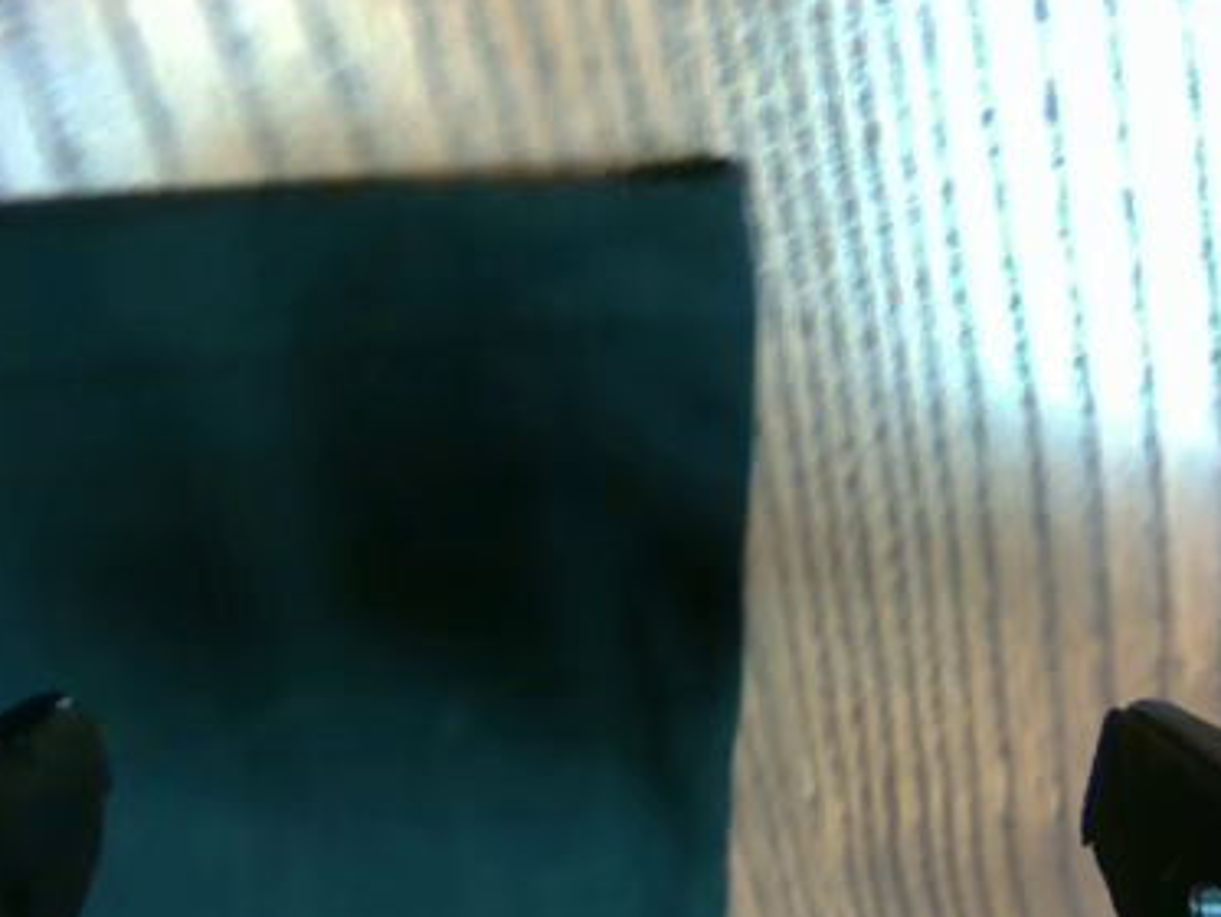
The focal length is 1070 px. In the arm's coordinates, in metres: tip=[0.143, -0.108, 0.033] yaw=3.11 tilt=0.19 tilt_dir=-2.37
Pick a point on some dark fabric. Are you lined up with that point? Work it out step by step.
Dark fabric: pixel (260, 463)
Where the gripper would land: (554, 547)
Error right in the picture ≈ -0.035 m
Error up in the picture ≈ 0.013 m
Picture right, in the arm's axes = (cos(yaw), sin(yaw)) = (cos(3.11), sin(3.11)) = (-1.000, 0.032)
Picture up, in the arm's axes = (-sin(yaw), cos(yaw)) = (-0.032, -1.000)
Move = error right × picture right + error up × picture up = -0.035 × (-1.000, 0.032) + 0.013 × (-0.032, -1.000) = (0.035, -0.014) m
Target = tip + move = (0.143, -0.108) + (0.035, -0.014) = (0.178, -0.122) m
Length of the move = √(0.035² + (-0.014)²) = 0.038 m
Lined up (within 0.02 m)? 0.038 ≥ 0.02, so no
